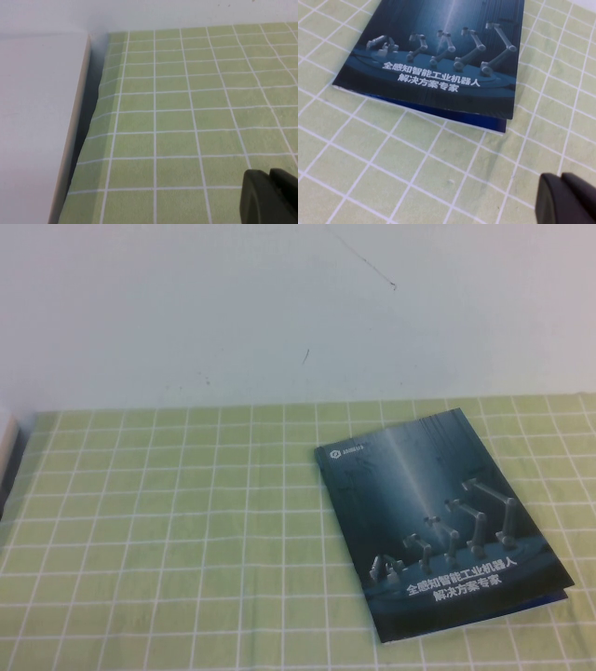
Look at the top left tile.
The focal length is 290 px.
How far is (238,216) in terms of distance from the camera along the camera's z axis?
0.270m

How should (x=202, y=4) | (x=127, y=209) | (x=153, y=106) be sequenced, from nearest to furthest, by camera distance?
(x=127, y=209) → (x=153, y=106) → (x=202, y=4)

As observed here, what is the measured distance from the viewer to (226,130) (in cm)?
36.1

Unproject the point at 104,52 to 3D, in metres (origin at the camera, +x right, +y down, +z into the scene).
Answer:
(-0.097, -0.128, 0.641)

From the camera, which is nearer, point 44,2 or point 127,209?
point 127,209

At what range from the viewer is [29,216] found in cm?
28.9

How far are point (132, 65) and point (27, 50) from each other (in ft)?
0.713

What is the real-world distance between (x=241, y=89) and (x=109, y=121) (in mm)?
194

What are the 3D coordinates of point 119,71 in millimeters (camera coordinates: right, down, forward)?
(-49, -67, 487)

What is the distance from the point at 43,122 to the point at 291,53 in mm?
407

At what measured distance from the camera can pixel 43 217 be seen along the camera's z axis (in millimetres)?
287

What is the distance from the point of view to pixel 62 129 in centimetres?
38.6

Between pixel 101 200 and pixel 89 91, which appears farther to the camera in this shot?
pixel 89 91

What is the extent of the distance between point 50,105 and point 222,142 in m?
0.248

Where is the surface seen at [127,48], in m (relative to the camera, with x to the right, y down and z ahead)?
(-0.040, -0.118, 0.549)

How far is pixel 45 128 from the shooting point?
389 mm

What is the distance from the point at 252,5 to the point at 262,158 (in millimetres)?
366

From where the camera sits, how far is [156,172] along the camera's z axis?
31.5cm

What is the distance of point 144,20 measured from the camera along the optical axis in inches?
23.34

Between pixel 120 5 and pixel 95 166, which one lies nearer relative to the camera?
pixel 95 166

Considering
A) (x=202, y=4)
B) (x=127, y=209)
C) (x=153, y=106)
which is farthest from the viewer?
(x=202, y=4)

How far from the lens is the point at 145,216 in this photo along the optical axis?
276mm

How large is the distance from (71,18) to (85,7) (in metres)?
0.039
